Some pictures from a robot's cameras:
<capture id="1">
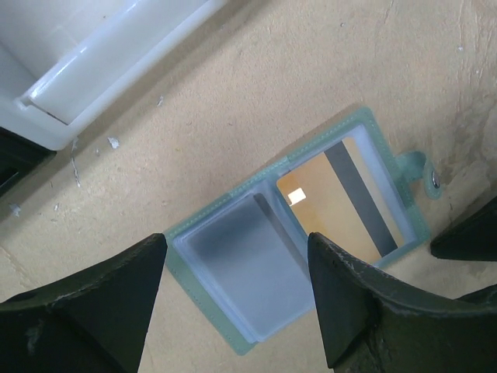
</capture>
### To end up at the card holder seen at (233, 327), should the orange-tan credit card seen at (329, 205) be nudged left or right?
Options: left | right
left

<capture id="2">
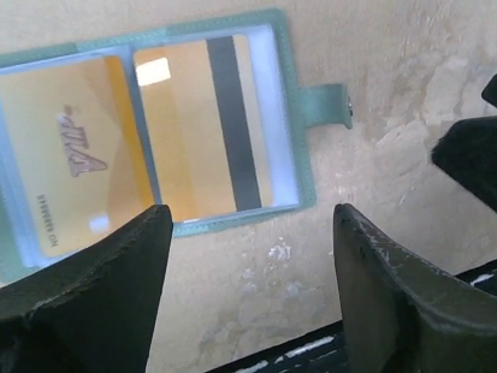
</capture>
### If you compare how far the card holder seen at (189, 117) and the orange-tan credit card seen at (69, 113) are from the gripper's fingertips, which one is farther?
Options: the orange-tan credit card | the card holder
the orange-tan credit card

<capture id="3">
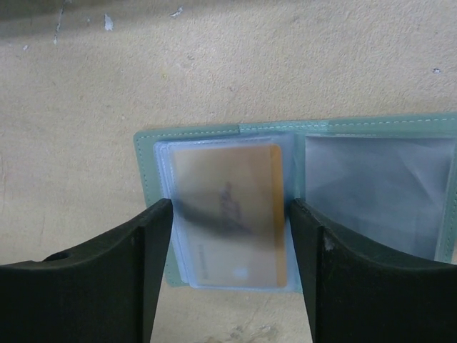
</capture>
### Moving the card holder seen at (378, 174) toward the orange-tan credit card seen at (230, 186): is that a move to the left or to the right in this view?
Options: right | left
left

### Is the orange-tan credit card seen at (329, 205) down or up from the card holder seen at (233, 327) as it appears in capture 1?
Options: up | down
up

